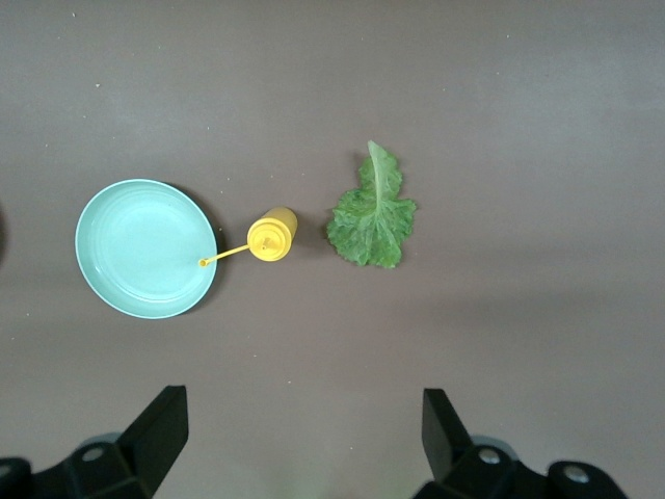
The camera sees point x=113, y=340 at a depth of 611 millimetres.
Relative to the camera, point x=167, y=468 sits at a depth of 133 millimetres.
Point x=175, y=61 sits 527 millimetres from the camera.
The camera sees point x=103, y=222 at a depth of 562 millimetres.
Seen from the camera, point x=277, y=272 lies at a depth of 585 millimetres.
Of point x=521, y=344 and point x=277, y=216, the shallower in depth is point x=277, y=216.
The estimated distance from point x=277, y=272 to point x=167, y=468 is 455 millimetres.
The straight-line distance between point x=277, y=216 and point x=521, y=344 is 414 millimetres.
